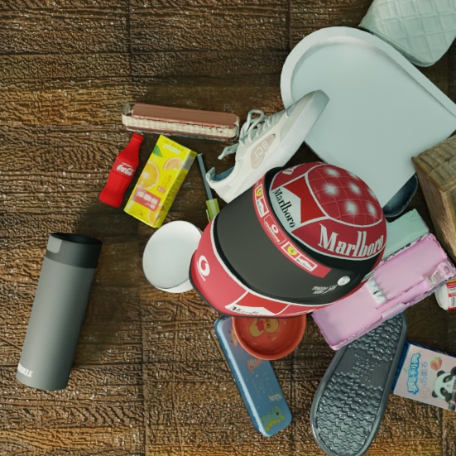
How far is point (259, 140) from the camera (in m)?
1.09
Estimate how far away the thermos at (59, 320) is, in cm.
120.2
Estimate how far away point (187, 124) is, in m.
1.17
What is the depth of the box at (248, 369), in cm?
123.3
